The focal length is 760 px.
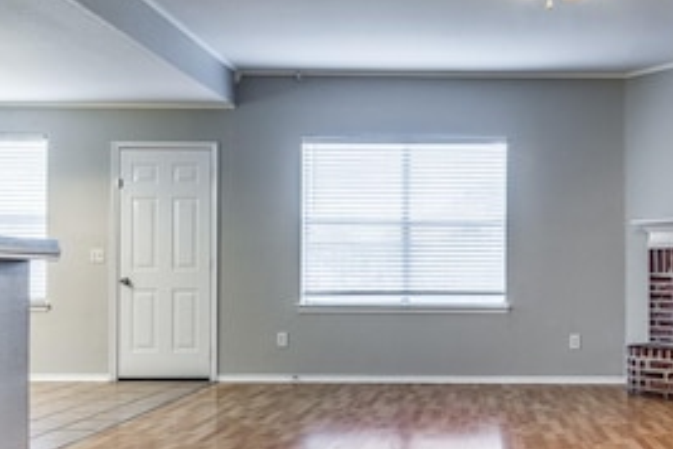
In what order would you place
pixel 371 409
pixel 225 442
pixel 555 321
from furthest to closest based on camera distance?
pixel 555 321
pixel 371 409
pixel 225 442

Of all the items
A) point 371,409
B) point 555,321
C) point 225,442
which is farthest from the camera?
point 555,321

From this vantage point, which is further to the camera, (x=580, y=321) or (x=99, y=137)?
(x=99, y=137)

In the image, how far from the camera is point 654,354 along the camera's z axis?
5.29 meters

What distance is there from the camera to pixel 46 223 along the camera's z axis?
23.4ft

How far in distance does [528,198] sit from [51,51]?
11.6 ft

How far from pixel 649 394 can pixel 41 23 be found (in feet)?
15.1

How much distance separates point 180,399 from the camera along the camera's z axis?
5788 mm

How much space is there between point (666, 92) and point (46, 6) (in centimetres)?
425

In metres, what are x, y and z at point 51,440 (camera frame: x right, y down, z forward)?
(-1.52, 1.21, 4.53)

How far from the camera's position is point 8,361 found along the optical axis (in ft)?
12.7

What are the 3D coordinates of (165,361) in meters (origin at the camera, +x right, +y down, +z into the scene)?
(-1.38, 1.18, 6.78)

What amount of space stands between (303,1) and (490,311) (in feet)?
9.34

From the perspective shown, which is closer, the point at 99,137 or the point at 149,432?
the point at 149,432

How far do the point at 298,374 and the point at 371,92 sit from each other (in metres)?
2.45

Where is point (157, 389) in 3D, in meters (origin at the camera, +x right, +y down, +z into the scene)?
(-1.35, 1.32, 6.34)

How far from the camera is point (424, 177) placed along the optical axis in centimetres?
641

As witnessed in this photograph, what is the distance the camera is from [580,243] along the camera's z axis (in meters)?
6.06

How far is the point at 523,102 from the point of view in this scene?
6.25 meters

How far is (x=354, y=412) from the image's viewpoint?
5.05m

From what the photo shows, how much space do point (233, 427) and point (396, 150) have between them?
9.23ft

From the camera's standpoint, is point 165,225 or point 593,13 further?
point 165,225

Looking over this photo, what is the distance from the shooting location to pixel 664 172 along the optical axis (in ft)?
18.7
